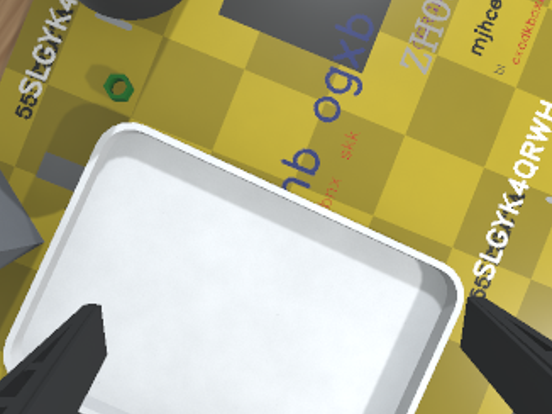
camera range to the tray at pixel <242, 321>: 21.9 centimeters
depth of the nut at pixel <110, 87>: 21.2 centimeters
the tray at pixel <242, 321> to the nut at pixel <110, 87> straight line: 14.4 centimeters
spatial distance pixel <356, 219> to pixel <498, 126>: 9.4 centimeters
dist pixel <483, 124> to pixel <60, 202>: 23.6 centimeters
